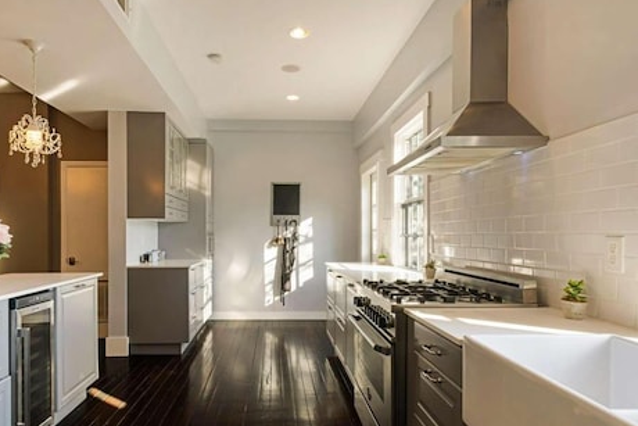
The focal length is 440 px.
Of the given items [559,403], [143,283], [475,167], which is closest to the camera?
[559,403]

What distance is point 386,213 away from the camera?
16.1ft

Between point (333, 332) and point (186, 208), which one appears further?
point (186, 208)

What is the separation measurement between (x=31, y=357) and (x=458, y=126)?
8.57 ft

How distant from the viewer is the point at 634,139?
1632 mm

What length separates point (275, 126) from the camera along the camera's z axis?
6418 millimetres

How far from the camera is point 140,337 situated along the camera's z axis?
4373mm

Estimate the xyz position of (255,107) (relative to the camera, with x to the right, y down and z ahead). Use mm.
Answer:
(-844, -1372, 5824)

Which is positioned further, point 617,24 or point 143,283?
point 143,283

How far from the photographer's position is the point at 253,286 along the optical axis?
6326 millimetres

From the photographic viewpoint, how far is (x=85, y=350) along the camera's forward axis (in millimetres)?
3077

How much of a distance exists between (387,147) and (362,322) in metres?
2.63

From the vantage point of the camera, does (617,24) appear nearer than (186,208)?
Yes

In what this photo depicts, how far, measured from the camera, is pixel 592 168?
182cm

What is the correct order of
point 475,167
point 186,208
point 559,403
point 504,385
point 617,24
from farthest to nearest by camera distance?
point 186,208, point 475,167, point 617,24, point 504,385, point 559,403

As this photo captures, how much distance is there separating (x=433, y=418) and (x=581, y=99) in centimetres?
139

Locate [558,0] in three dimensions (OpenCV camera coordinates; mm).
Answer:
(1022, -910, 2053)

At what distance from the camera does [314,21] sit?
3.51m

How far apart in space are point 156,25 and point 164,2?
1.26 ft

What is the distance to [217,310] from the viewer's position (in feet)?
20.5

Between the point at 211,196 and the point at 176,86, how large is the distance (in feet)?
6.83

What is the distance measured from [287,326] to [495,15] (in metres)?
4.52

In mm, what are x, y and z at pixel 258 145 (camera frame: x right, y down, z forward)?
(-900, -982, 6467)
